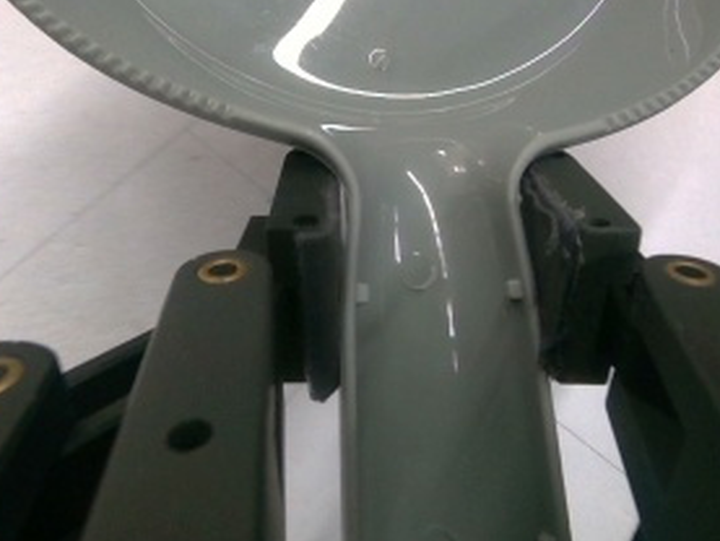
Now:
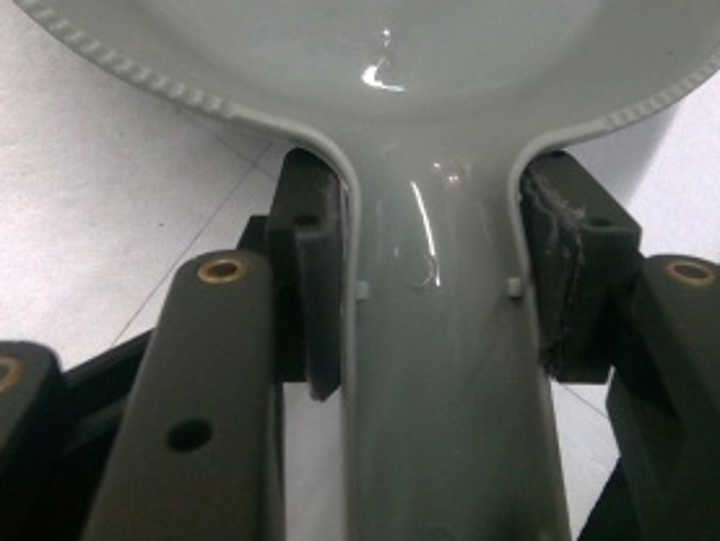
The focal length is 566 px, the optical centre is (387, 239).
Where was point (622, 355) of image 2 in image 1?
on the gripper
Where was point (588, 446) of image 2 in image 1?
[618, 501]
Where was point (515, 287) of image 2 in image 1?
moved
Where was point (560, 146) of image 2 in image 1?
on the gripper
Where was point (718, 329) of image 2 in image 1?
on the gripper
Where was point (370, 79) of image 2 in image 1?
hidden
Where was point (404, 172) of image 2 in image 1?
moved
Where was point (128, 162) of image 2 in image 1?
hidden
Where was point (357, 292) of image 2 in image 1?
moved
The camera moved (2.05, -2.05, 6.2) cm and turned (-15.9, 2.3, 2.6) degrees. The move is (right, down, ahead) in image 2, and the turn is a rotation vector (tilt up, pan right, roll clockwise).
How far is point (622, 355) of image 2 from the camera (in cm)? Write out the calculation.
Same point in image 1: it moves with the camera, so can't triangulate
Depth ≈ 8.1 cm
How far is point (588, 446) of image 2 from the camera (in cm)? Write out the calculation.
Same point in image 1: (618, 501)
Lens distortion: small
Without the rotation = (618, 501) rotated by (15.9, -2.3, -2.6) degrees = (582, 317)
Disparity in y = 317 − 446 = -129 px
Pixels from centre = 317 − 239 = 78 px
Depth = (focal length × move down − pixels from centre × move ahead) / disparity = (566 × (-2.05) − 78 × 6.2) / (-129) = (-1160.3 − 483.6) / (-129) = -1643.9 / (-129) = 12.7 cm
